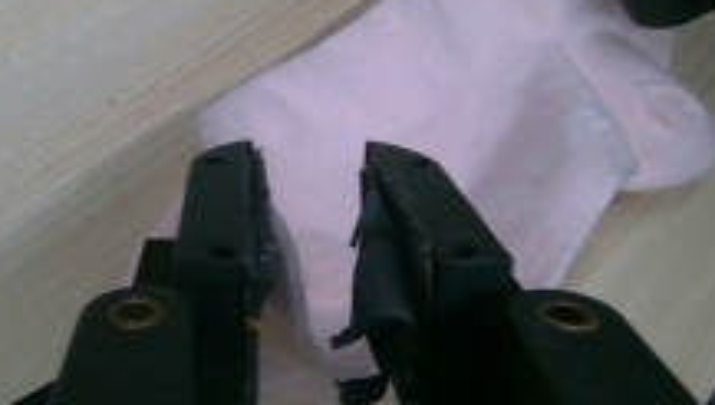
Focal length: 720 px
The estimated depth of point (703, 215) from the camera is 23 cm.
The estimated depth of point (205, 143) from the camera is 16 cm.
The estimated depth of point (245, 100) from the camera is 16 cm.
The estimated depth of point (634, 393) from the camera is 7 cm.
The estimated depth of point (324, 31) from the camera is 19 cm.
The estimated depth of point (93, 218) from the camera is 15 cm.
